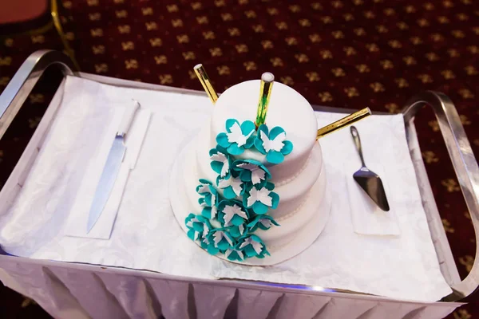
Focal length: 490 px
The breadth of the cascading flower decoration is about 5.9 inches.
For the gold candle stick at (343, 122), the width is 0.7 inches.
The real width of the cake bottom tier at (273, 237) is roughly 13.7 inches.
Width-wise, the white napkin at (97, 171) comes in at 4.7 inches.
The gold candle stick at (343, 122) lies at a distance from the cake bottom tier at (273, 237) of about 10.8 inches.
